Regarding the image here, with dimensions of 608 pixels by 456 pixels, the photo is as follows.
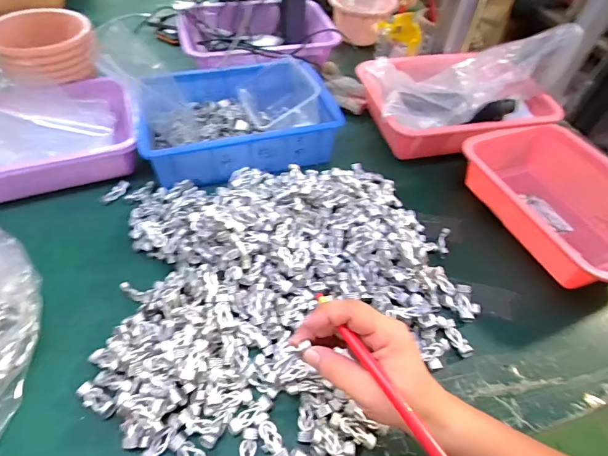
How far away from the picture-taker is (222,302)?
1.377ft

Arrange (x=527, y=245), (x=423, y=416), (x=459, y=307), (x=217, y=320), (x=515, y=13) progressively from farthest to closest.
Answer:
(x=515, y=13)
(x=527, y=245)
(x=459, y=307)
(x=217, y=320)
(x=423, y=416)

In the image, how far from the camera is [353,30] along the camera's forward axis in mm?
862

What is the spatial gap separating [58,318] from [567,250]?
59.2 cm

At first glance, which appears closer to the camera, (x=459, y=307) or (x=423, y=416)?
(x=423, y=416)

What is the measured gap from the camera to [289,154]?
580 millimetres

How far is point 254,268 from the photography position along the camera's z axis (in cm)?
45.5

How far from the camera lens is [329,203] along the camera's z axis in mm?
491

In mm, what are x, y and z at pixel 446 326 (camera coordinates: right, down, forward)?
(167, 116, 442)

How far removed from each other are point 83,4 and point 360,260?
107.5cm

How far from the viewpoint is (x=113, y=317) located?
431 millimetres

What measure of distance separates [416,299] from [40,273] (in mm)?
451

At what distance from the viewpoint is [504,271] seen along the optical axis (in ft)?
1.74

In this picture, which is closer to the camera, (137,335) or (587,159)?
(137,335)

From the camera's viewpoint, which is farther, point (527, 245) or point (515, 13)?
point (515, 13)

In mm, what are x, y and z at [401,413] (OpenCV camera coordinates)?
(65, 123, 251)

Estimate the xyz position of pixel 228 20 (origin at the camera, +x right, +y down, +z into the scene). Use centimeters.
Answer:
(-16.3, -44.6, 81.1)

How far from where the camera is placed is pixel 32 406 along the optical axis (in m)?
0.37

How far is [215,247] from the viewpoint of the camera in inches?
17.32

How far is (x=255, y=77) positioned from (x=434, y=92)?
302mm

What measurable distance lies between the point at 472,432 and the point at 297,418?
165mm

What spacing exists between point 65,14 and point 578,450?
1713 mm

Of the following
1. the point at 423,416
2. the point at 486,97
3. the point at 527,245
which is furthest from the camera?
the point at 486,97
